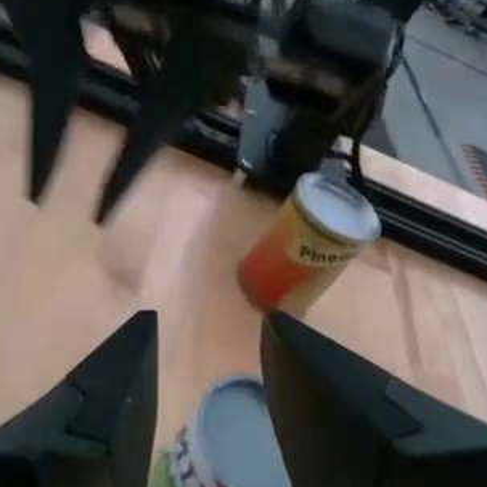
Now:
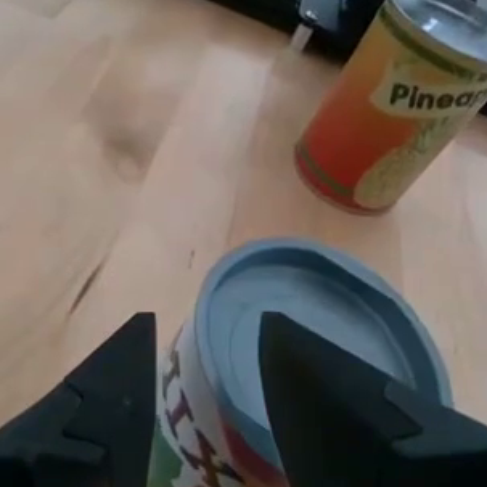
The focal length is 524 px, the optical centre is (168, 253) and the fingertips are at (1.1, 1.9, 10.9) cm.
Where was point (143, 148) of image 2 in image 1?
[133, 280]
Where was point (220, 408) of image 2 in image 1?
[214, 472]
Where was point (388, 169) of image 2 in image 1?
[299, 294]
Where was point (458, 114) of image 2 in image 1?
[342, 264]
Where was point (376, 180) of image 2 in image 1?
[292, 300]
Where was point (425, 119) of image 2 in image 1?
[321, 267]
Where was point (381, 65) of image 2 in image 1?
[292, 233]
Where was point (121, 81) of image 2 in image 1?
[113, 224]
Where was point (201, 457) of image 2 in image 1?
out of view
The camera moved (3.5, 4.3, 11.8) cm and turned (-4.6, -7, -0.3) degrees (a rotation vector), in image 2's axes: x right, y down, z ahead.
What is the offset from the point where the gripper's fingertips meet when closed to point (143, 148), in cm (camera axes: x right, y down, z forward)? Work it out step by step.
In image 1: (133, 280)
Lens distortion: small
Without the rotation = (133, 280) rotated by (4.6, 7, 0.3) degrees = (197, 238)
Disparity in y = 238 - 148 = 90 px
Pixels from centre = 238 - 253 = -15 px
Depth = (focal length × move down - pixels from centre × move ahead) / disparity = (524 × 4.3 - (-15) × 11.8) / 90 = (2253.2 - (-177)) / 90 = 2430.2 / 90 = 27.0 cm
Right of the camera = (x - centre x) × depth / focal length = (143 - 168) × 27.0 / 524 = -1.3 cm
Down from the camera = (y - centre y) × depth / focal length = (148 - 253) × 27.0 / 524 = -5.4 cm
Offset = (right, down, depth) - fingertips = (-1.3, -5.4, 27.0) - (1.1, 1.9, 10.9) = (-2.4, -7.3, 16.1) cm
Between the fingers? no
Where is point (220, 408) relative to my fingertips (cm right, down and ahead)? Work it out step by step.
In image 1: (214, 472)
Lens distortion: small
Without the rotation = (214, 472) rotated by (4.6, 7, 0.3) degrees = (276, 428)
Disparity in x = 276 - 220 = 56 px
Pixels from centre = 276 - 168 = 108 px
Depth = (focal length × move right - pixels from centre × move ahead) / disparity = (524 × 3.5 - 108 × 11.8) / 56 = (1834 - 1274.4) / 56 = 559.6 / 56 = 10.0 cm
Right of the camera = (x - centre x) × depth / focal length = (220 - 168) × 10.0 / 524 = 1.0 cm
Down from the camera = (y - centre y) × depth / focal length = (408 - 253) × 10.0 / 524 = 3.0 cm
Offset = (right, down, depth) - fingertips = (1.0, 3.0, 10.0) - (1.1, 1.9, 10.9) = (-0.1, 1.1, -0.9) cm
Between the fingers? yes
